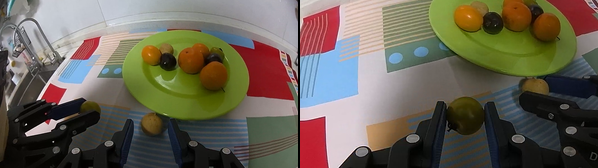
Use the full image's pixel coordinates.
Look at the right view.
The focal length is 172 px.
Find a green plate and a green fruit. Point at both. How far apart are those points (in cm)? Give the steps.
Green plate: at (523, 63), depth ≈ 18.2 cm
Green fruit: at (465, 115), depth ≈ 11.2 cm
Offset in the image plane ≈ 7.2 cm
Depth offset = 18.2 - 11.2 = 7.0 cm
Distance = √(offset in the image plane² + depth offset²) = √(7.2² + 7.0²) = 10.0 cm
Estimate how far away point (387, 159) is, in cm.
6.7
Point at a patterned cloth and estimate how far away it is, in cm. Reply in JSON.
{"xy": [327, 68], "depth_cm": 16.6}
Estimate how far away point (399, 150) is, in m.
0.067
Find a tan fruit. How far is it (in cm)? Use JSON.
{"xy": [479, 7], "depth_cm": 22.4}
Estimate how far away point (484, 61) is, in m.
0.173
